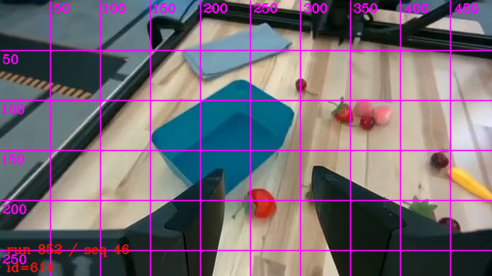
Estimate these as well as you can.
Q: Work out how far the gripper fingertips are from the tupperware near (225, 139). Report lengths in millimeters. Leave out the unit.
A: 339
